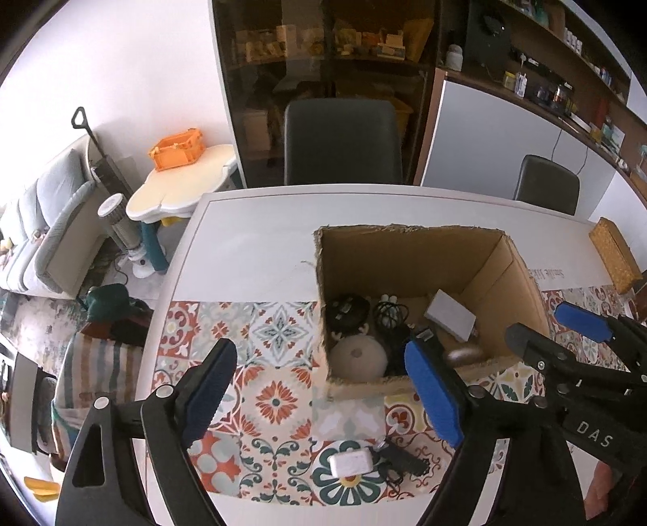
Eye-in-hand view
Along the viewing direction, how far away is point (391, 215)? (in metres)

0.476 m

Pick the farther one: point (223, 453) or point (265, 153).

Point (265, 153)

What's the range from the camera to point (351, 236)? (in metres)

0.247 m

Point (275, 178) — depth? (in metres)

1.189 m

